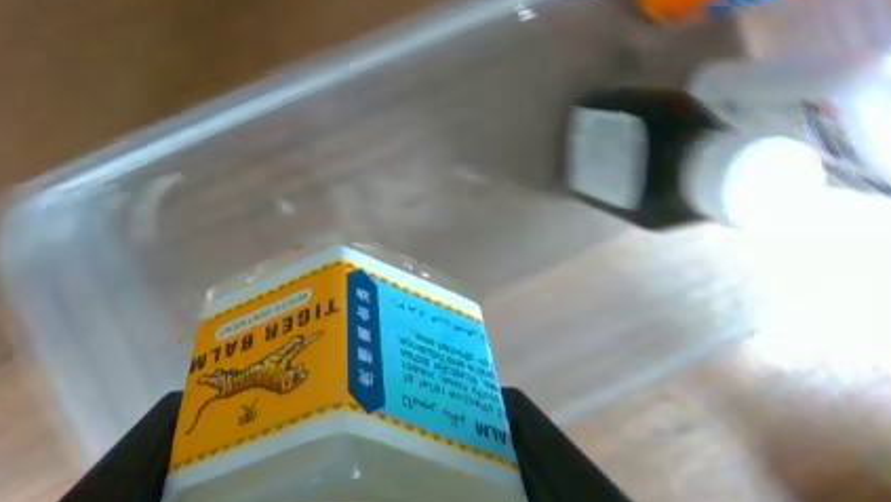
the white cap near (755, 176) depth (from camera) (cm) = 20.3
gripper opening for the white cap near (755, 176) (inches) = 1.1
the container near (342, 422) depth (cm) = 6.8
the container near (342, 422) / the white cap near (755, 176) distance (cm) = 18.3
